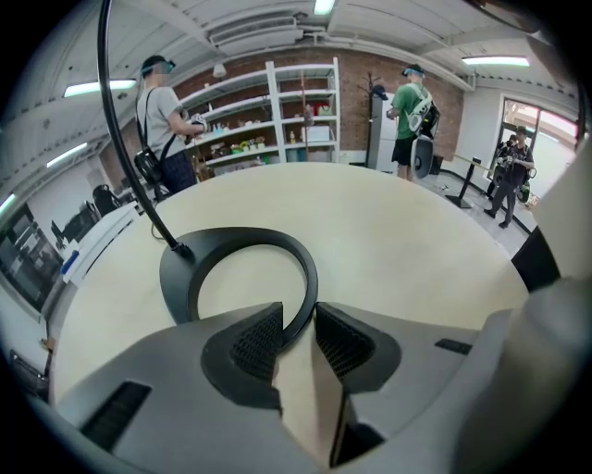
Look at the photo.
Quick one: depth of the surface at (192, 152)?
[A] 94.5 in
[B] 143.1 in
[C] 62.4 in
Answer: A
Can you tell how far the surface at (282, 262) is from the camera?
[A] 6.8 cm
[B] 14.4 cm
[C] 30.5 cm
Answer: B
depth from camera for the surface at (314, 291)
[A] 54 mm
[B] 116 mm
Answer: B
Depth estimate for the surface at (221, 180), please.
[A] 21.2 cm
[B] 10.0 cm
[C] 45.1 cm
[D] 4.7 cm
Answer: C
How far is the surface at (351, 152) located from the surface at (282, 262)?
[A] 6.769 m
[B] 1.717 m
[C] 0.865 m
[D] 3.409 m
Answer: D
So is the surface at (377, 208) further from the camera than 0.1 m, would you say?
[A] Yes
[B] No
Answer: A
